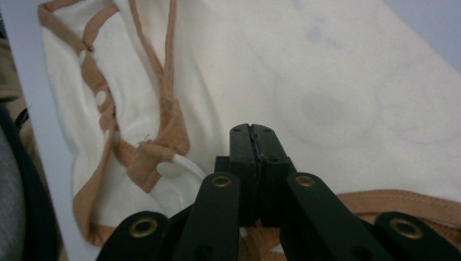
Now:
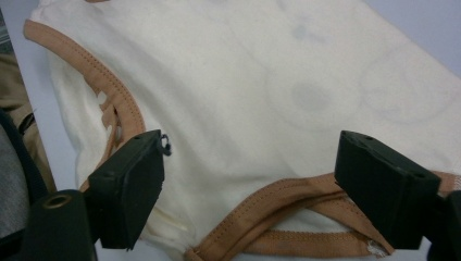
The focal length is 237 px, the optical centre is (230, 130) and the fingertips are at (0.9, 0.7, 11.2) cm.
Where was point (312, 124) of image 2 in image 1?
[322, 140]
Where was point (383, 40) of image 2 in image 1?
[404, 49]
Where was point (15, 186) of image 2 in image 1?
[10, 185]
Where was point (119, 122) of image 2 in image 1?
[116, 126]
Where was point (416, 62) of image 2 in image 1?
[439, 76]
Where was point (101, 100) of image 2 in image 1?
[100, 101]
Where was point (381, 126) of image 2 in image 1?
[395, 146]
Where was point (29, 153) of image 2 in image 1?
[26, 149]
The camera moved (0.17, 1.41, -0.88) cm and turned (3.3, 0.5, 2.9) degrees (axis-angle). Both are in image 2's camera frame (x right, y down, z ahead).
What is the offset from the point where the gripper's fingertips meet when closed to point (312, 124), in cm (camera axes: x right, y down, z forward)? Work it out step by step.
Same point in image 1: (322, 140)
Lens distortion: small
Corrected for the turn = (322, 140) rotated by (-3.3, -0.5, -2.9) degrees = (321, 149)
Disparity in y = 149 − 124 = 25 px
Pixels from centre = 149 − 130 = 19 px
Depth = (focal length × move down − pixels from centre × move ahead) ÷ disparity = (237 × 1.41 − 19 × (-0.88)) ÷ 25 = (334.17 − (-16.72)) ÷ 25 = 350.89 ÷ 25 = 14.0 cm
Right of the camera = (x − centre x) × depth ÷ focal length = (312 − 230) × 14.0 ÷ 237 = 4.8 cm
Down from the camera = (y − centre y) × depth ÷ focal length = (124 − 130) × 14.0 ÷ 237 = -0.4 cm
From the fingertips = (right, down, depth) − fingertips = (4.8, -0.4, 14.0) − (0.9, 0.7, 11.2) = (3.9, -1.1, 2.8) cm
Is that point where the fingertips would close? no
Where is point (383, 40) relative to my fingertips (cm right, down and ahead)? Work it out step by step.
Same point in image 1: (404, 49)
Lens distortion: small
Corrected for the turn = (404, 49) rotated by (-3.3, -0.5, -2.9) degrees = (394, 56)
Disparity in y = 56 − 40 = 16 px
Pixels from centre = 56 − 130 = -74 px
Depth = (focal length × move down − pixels from centre × move ahead) ÷ disparity = (237 × 1.41 − (-74) × (-0.88)) ÷ 16 = (334.17 − 65.12) ÷ 16 = 269.05 ÷ 16 = 16.8 cm
Right of the camera ≈ 11.0 cm
Down from the camera ≈ -6.4 cm
From the fingertips = (right, down, depth) − fingertips = (11.0, -6.4, 16.8) − (0.9, 0.7, 11.2) = (10.1, -7.1, 5.6) cm
Is that point where the fingertips would close? no
